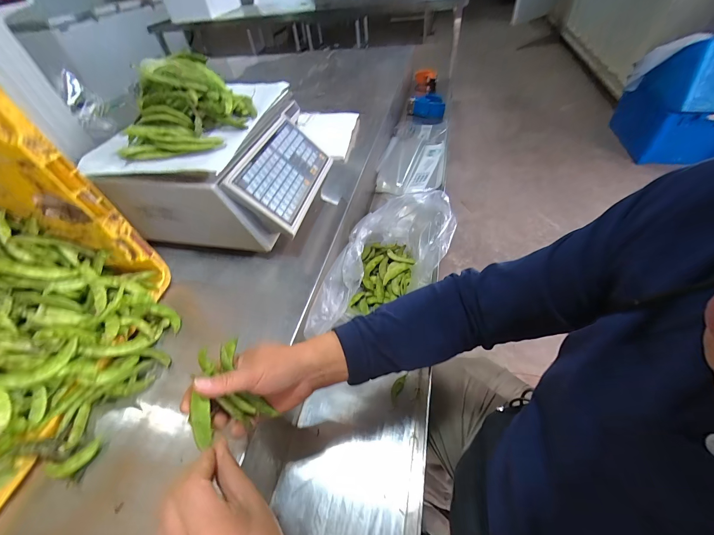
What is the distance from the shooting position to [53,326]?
440 millimetres

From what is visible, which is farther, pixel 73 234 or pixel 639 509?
pixel 73 234

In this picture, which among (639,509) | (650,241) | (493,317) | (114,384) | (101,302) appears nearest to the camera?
(639,509)

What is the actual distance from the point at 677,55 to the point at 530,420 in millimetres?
2409

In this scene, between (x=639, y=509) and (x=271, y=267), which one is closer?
(x=639, y=509)

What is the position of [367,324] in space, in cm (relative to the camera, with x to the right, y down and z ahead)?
(1.4, 7.3, 38.7)

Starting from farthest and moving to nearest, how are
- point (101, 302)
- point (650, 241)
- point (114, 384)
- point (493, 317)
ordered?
point (101, 302) > point (114, 384) > point (493, 317) > point (650, 241)

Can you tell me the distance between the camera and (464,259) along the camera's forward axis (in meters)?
1.513

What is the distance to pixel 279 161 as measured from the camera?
0.586 metres

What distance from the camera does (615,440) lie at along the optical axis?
21.0 centimetres

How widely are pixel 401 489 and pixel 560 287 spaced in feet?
1.245

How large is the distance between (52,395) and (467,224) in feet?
5.396

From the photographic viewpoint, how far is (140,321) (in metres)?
0.474

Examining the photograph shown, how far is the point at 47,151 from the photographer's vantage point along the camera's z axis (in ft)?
1.252

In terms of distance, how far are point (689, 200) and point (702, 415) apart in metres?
0.143

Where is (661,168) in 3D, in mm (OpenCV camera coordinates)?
(1818, -595, 1802)

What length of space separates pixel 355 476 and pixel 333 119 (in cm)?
99.4

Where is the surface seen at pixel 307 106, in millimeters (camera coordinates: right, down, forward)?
(-195, -629, 1178)

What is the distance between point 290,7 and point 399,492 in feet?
8.523

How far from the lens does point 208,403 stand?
0.313m

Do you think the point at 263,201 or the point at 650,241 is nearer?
the point at 650,241

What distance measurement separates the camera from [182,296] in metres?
0.554

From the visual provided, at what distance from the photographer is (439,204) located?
641 millimetres
